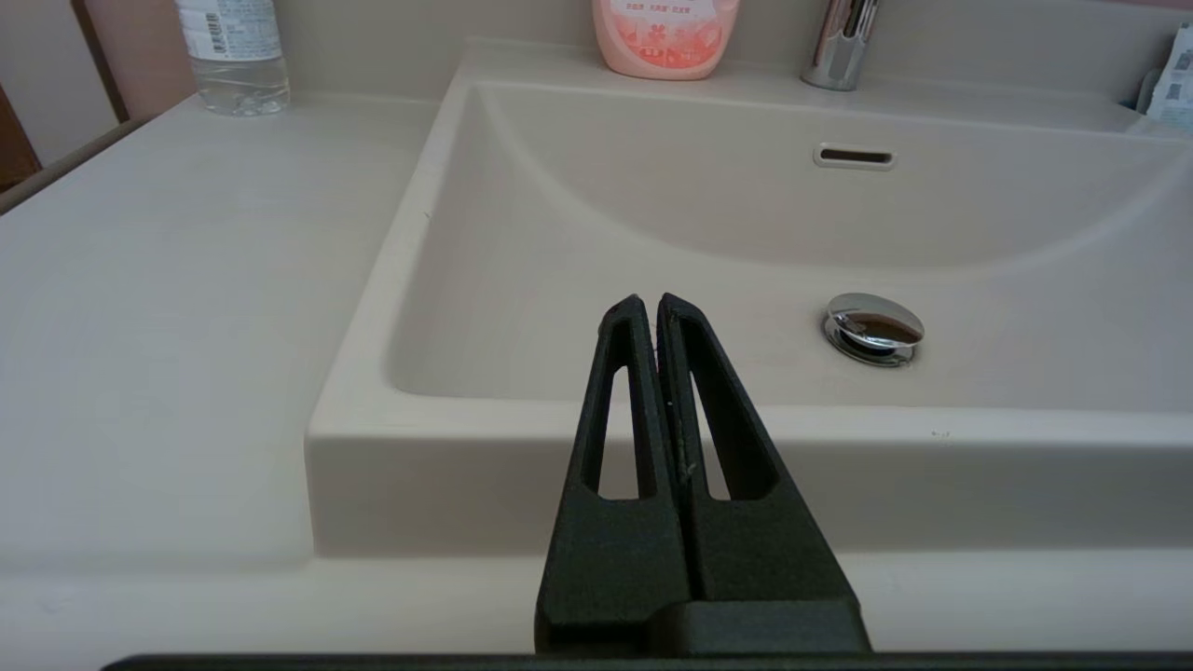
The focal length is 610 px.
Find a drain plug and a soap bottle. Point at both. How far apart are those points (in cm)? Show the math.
Drain plug: at (871, 327), depth ≈ 43.2 cm
Soap bottle: at (660, 35), depth ≈ 45.8 cm
Difference in the image plane ≈ 26.7 cm
Depth difference = 45.8 − 43.2 = 2.6 cm
Straight-line distance = √(difference in the image plane² + depth difference²) = √(26.7² + 2.6²) = 26.8 cm
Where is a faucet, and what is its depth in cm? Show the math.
Location: (834, 68)
Edges: (819, 35), (865, 48)
Span in the image = √((865 − 819)² + (48 − 35)²) = 48 px
Actual span ≈ 3.9 cm
Distance = focal length × actual span / span in the image = 610 × 3.9 / 48 = 49.6 cm
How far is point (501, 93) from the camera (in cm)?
43.2
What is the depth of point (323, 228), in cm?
35.8
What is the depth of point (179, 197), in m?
0.371
